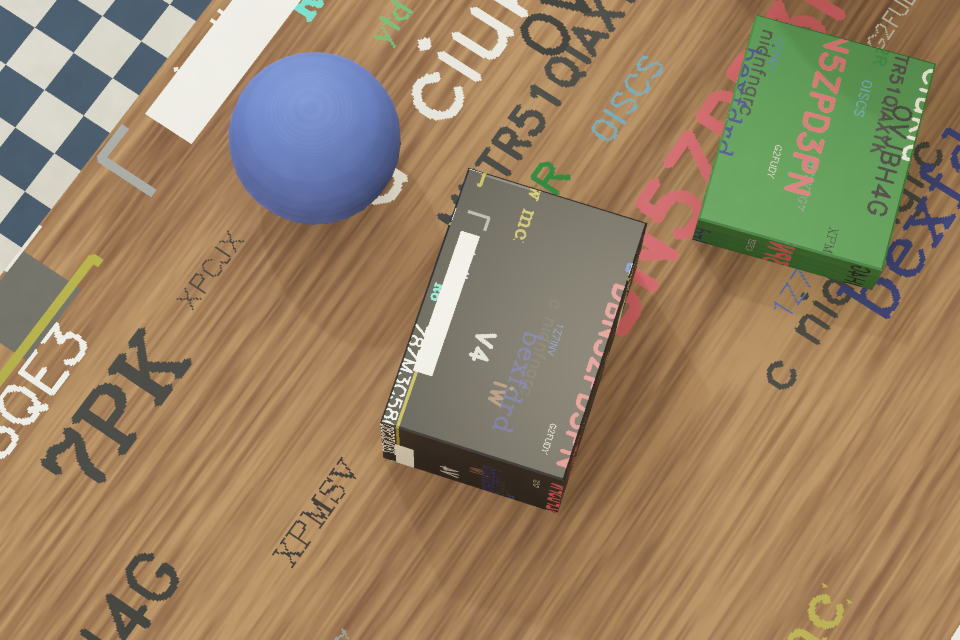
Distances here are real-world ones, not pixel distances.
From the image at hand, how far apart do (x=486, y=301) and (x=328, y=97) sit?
0.321ft

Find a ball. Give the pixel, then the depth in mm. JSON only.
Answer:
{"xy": [314, 138], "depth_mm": 958}

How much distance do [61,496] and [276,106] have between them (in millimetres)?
172

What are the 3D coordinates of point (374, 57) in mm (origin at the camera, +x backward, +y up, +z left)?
(-1037, 107, 43)

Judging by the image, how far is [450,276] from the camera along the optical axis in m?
0.95

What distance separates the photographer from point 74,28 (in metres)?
1.70

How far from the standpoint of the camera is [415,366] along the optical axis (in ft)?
3.09

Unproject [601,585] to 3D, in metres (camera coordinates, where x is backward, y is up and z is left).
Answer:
(-0.977, -0.101, -0.046)

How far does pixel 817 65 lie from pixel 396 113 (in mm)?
169

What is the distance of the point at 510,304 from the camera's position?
0.95m

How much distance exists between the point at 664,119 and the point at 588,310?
118 mm

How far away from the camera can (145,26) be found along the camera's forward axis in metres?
1.70

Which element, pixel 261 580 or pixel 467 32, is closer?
pixel 261 580

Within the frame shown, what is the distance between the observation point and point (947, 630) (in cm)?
97.3

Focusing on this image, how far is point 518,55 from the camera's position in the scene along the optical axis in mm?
1039

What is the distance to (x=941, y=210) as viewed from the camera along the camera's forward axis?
1022mm

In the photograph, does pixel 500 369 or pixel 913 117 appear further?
pixel 913 117
